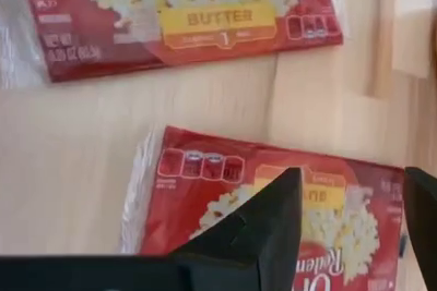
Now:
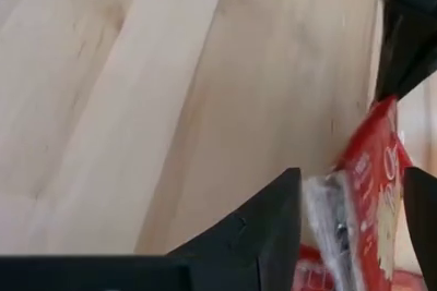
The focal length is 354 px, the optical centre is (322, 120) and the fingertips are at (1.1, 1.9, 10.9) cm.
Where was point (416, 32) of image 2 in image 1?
out of view
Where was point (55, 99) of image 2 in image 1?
out of view
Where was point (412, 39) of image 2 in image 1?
out of view
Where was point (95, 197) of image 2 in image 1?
out of view
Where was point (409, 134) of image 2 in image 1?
[350, 4]
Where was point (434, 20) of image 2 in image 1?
out of view
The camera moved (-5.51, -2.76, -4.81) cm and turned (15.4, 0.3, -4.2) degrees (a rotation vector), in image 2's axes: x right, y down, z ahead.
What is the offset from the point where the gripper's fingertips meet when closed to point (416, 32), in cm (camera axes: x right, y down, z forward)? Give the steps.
Same point in image 1: out of view, so can't triangulate
Estimated depth ≈ 19.9 cm
Right of the camera = (x − centre x) × depth ÷ focal length = (416 − 322) × 19.9 ÷ 354 = 5.3 cm
Down from the camera = (y − centre y) × depth ÷ focal length = (32 − 120) × 19.9 ÷ 354 = -4.9 cm
Offset = (right, down, depth) − fingertips = (5.3, -4.9, 19.9) − (1.1, 1.9, 10.9) = (4.2, -6.8, 9.0) cm
Between the fingers? no
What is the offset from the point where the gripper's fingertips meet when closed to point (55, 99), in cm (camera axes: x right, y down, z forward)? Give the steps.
Same point in image 1: out of view, so can't triangulate
Estimated depth ≈ 18.3 cm
Right of the camera ≈ -14.0 cm
Down from the camera ≈ -1.1 cm
Offset = (right, down, depth) − fingertips = (-14.0, -1.1, 18.3) − (1.1, 1.9, 10.9) = (-15.1, -3.0, 7.4) cm
Between the fingers? no
